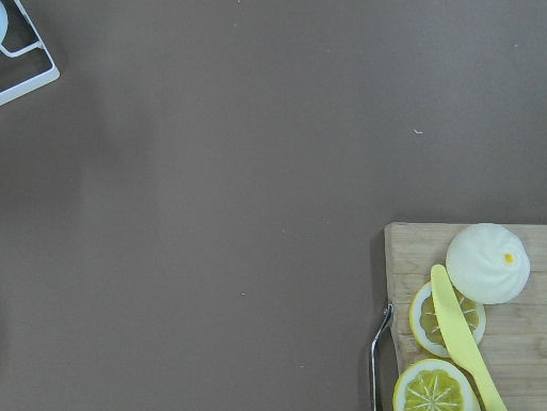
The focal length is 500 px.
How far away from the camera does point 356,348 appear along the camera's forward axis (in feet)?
1.236

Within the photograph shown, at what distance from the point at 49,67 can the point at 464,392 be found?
0.398 m

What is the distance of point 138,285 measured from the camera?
1.203ft

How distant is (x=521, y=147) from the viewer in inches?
17.12

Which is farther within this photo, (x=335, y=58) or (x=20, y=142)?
(x=335, y=58)

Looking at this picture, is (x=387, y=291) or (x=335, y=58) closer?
(x=387, y=291)

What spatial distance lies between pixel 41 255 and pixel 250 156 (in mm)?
177

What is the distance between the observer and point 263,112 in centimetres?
41.2

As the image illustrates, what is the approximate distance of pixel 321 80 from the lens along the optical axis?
42.5 cm

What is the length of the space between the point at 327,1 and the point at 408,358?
12.06 inches

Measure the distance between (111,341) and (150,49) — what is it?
0.236 metres

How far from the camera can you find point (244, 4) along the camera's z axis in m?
0.433

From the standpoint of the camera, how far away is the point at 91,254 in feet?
1.206

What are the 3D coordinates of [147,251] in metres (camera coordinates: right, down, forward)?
(-0.096, 0.035, 0.374)

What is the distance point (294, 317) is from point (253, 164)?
4.90 inches

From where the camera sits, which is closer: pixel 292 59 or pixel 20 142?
pixel 20 142

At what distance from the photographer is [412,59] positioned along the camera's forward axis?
1.449ft

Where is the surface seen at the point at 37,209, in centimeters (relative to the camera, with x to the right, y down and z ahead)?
(-17.9, 0.3, 37.1)

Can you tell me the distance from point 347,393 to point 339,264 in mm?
96

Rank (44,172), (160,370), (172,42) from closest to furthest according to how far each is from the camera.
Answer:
(160,370)
(44,172)
(172,42)

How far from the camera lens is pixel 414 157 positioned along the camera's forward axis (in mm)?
420

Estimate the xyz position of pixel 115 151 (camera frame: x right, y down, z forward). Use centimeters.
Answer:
(-12.5, -4.3, 38.9)

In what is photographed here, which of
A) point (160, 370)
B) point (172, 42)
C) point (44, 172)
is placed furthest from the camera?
point (172, 42)
